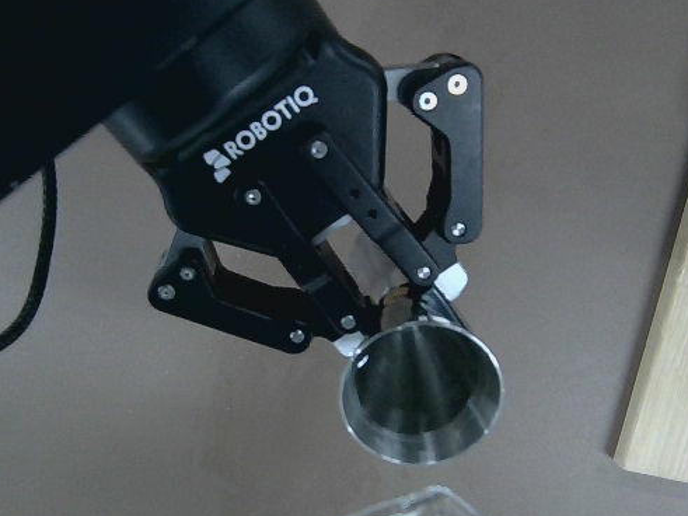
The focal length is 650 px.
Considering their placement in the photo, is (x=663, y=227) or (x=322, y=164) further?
(x=663, y=227)

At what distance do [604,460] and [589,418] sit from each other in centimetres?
3.5

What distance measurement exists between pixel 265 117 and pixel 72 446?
1.297ft

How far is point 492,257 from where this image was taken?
462 millimetres

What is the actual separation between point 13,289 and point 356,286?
349mm

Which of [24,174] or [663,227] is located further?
[663,227]

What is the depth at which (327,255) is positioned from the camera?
0.692ft

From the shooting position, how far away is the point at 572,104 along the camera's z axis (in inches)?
17.63

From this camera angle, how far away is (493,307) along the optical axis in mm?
466

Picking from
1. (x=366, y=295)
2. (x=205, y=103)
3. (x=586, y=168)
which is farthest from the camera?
(x=586, y=168)

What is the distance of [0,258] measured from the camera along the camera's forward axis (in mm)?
470

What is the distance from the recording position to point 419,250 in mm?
204

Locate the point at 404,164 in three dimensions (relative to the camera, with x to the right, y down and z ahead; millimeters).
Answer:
(42, -65, 455)

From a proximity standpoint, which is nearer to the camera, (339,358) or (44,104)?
(44,104)

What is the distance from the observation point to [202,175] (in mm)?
191

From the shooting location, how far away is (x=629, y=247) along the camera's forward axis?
0.458 meters

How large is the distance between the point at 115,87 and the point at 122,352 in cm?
36.9

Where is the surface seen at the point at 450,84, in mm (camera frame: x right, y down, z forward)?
(31, -50, 191)

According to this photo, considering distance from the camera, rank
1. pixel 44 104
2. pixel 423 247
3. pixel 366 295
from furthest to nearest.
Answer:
pixel 366 295
pixel 423 247
pixel 44 104

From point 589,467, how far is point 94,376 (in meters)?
0.375

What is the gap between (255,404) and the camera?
0.479 meters

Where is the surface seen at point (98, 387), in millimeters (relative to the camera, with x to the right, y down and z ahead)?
(-182, 96, 480)

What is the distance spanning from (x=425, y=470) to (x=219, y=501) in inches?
6.24
